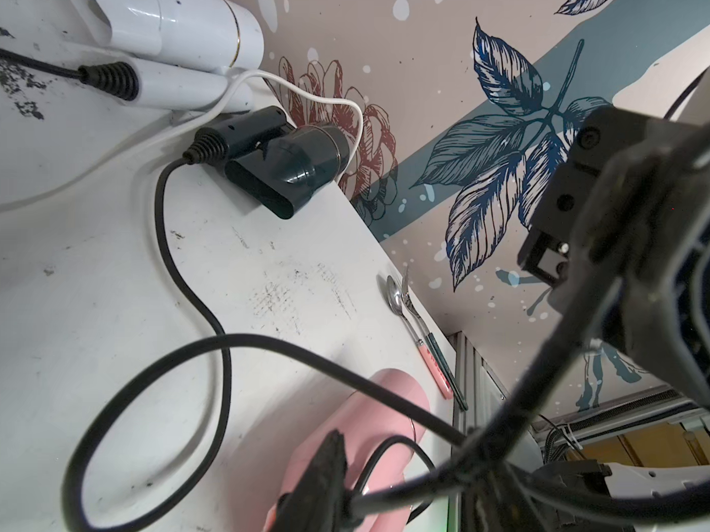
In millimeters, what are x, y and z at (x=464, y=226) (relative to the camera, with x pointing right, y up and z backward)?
(179, 60, -530)

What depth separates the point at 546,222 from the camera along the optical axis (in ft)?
0.44

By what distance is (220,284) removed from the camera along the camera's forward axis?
281mm

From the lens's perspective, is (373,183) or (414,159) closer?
(414,159)

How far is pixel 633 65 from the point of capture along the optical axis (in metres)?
0.35

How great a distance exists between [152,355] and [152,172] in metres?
0.13

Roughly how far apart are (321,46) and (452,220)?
1.015 feet

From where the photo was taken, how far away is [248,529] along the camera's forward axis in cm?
22.0

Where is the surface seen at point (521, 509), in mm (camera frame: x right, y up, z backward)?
(33, -44, -64)

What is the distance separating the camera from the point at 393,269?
52.5cm

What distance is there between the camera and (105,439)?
0.19 meters

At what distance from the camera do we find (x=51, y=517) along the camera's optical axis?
0.555 feet

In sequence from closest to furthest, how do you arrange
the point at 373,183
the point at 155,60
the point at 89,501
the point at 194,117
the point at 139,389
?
the point at 89,501
the point at 139,389
the point at 155,60
the point at 194,117
the point at 373,183

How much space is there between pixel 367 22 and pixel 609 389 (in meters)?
0.71

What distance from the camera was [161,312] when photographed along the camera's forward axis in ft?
0.79

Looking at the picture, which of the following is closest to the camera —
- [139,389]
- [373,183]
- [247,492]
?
[139,389]

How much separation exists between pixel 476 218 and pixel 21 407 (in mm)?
496

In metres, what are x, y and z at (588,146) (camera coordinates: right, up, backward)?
(0.087, 0.042, -0.115)

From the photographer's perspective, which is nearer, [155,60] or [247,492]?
[247,492]

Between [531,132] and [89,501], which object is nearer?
[89,501]

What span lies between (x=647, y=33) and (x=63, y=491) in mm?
599

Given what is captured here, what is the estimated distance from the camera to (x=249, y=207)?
34.4 centimetres

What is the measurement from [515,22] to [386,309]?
1.230 ft
